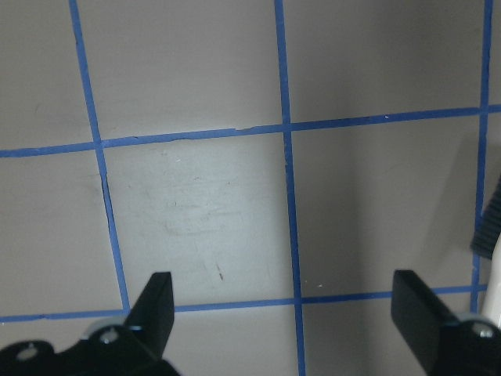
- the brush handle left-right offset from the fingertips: Right by 0.267 meters.
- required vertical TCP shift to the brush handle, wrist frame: Down by 0.167 meters.
